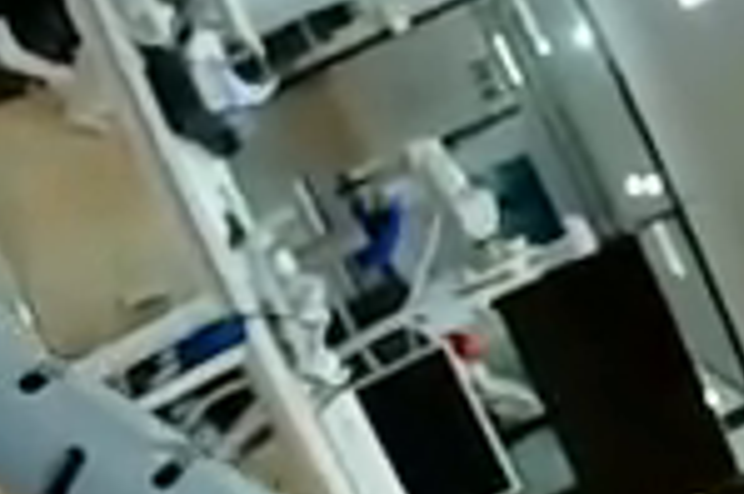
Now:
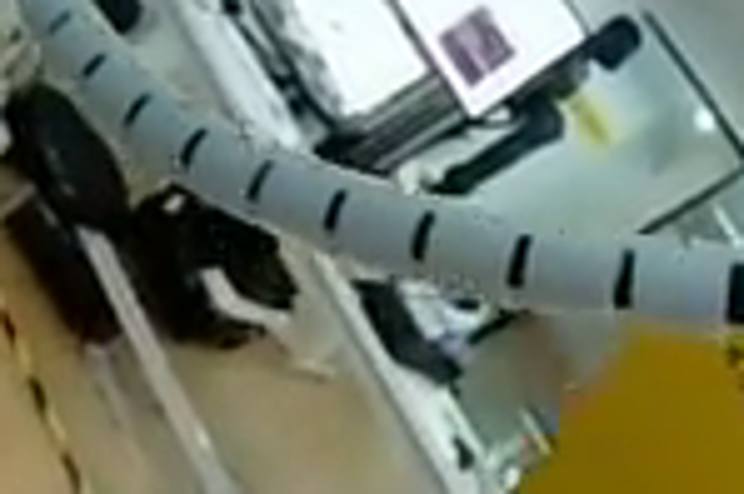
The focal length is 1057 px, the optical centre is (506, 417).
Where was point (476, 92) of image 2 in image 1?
out of view
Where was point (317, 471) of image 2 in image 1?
[84, 232]
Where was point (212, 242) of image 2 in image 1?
out of view
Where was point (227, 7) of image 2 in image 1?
out of view
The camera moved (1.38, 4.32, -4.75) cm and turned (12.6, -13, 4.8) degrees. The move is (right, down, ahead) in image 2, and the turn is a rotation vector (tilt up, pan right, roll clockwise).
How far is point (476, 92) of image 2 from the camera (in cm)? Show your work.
Match in image 1: out of view, so can't triangulate
Depth ≈ 240.2 cm
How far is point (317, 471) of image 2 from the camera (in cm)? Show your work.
Match in image 1: (84, 232)
Lens distortion: too large to triangulate
Depth ≈ 367.1 cm
